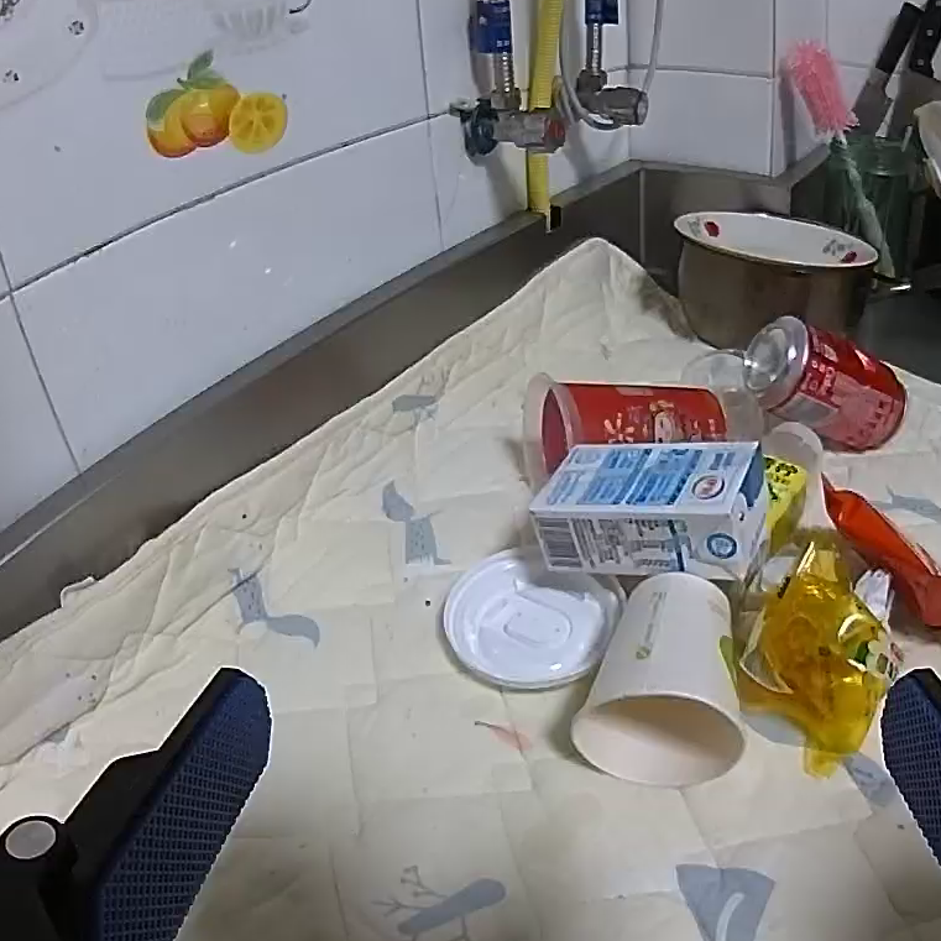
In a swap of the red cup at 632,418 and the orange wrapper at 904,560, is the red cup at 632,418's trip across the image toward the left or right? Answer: right
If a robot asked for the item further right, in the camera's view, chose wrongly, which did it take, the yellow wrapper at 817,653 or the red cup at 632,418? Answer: the red cup
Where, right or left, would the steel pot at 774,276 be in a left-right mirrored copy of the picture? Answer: left
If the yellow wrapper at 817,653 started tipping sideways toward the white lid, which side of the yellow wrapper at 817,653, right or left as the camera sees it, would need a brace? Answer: left
